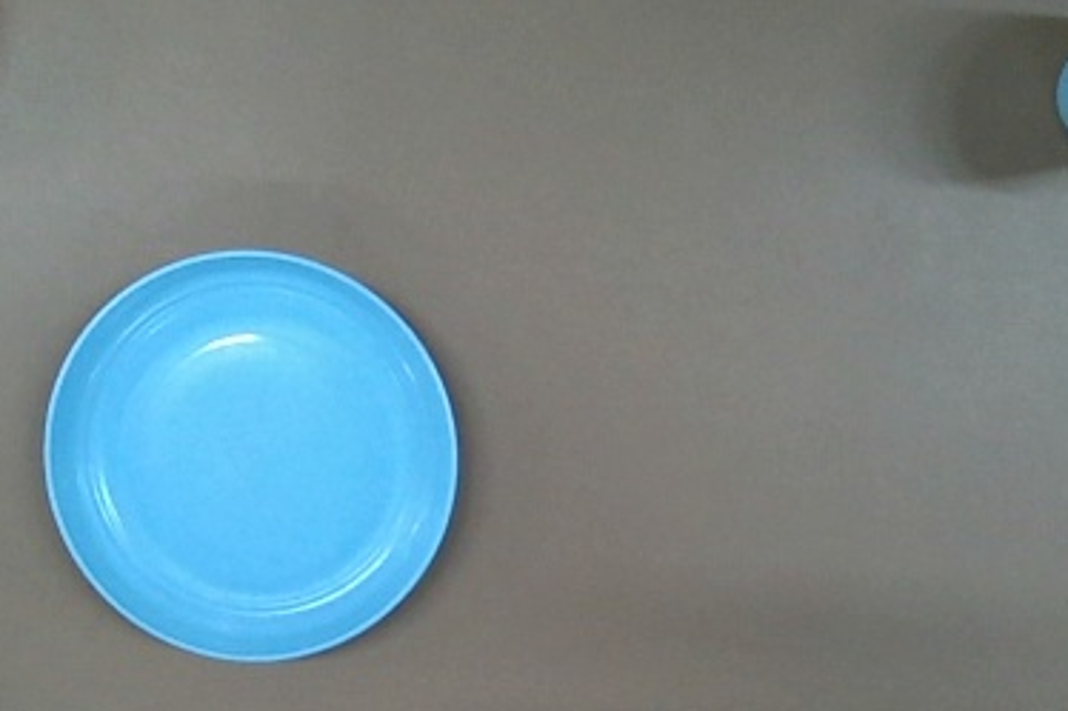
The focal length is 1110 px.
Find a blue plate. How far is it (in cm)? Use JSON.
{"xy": [249, 455], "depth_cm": 54.8}
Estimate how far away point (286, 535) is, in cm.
55.3
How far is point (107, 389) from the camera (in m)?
0.54
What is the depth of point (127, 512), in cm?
55.2
